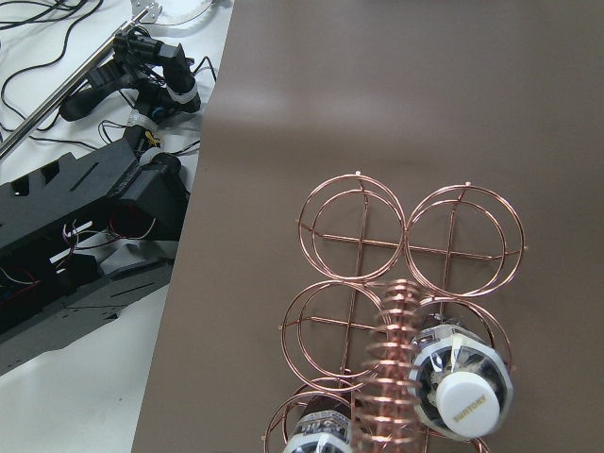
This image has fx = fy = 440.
the surface at (381, 144) observed depth (millimetres)	472
distance the surface at (461, 234) to the surface at (57, 162) (millimetres)	495
range offset the surface at (57, 162) behind the surface at (247, 395) (millimetres)	101
